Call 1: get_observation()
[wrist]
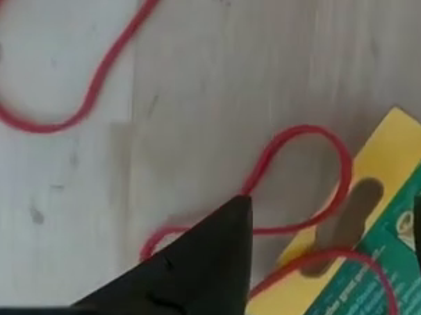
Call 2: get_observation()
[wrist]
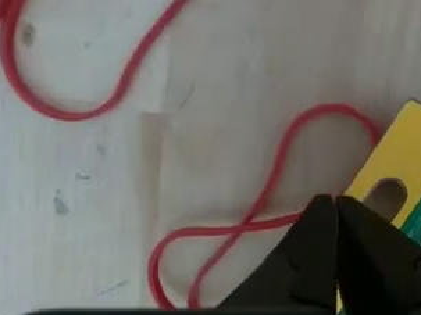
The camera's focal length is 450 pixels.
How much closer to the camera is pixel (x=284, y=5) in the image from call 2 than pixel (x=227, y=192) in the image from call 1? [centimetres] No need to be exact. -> 2 centimetres.
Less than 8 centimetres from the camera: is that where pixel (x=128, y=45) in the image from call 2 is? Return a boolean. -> False
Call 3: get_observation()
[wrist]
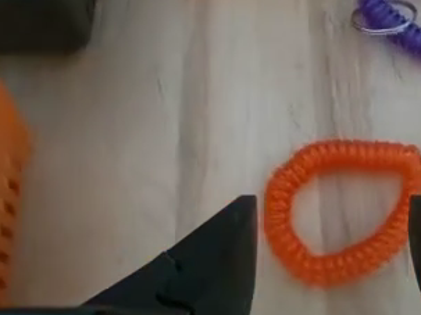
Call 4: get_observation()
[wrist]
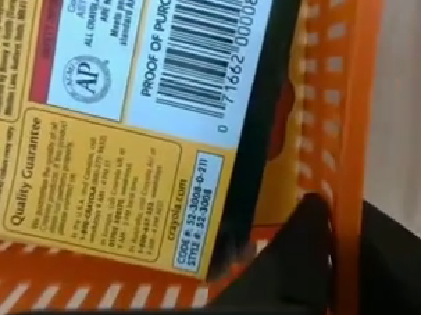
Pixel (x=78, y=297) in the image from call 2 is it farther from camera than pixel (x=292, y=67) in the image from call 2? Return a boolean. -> True
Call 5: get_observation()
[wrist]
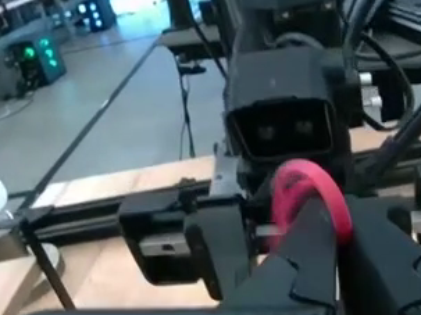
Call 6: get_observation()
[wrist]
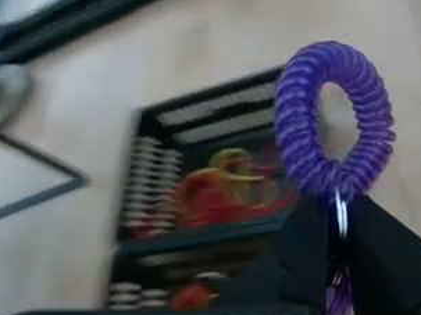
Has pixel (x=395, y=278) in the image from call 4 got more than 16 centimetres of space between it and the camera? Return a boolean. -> False
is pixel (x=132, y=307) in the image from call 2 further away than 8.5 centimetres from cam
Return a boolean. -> True
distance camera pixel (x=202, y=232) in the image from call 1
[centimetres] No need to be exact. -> 9 centimetres.
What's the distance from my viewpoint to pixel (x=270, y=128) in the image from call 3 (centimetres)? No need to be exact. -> 16 centimetres.
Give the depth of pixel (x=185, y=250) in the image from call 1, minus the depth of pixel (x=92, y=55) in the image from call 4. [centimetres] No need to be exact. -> -3 centimetres.
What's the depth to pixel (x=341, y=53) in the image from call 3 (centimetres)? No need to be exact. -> 16 centimetres.
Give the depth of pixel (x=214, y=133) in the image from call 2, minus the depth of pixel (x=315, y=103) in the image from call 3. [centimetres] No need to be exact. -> -4 centimetres.
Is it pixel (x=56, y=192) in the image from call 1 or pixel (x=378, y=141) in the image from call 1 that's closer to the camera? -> Pixel (x=378, y=141) in the image from call 1.
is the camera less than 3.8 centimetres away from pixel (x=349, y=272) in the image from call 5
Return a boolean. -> False
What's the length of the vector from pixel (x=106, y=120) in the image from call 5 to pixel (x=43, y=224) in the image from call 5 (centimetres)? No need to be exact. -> 296 centimetres.
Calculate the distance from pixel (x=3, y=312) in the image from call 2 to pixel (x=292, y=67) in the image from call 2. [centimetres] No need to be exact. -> 11 centimetres.
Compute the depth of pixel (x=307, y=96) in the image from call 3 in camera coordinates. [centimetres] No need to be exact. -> 16 centimetres.
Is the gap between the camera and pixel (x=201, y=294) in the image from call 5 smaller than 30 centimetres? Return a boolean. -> False
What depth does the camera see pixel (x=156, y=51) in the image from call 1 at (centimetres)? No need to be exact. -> 12 centimetres.
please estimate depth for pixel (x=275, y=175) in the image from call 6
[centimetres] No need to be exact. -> 33 centimetres.
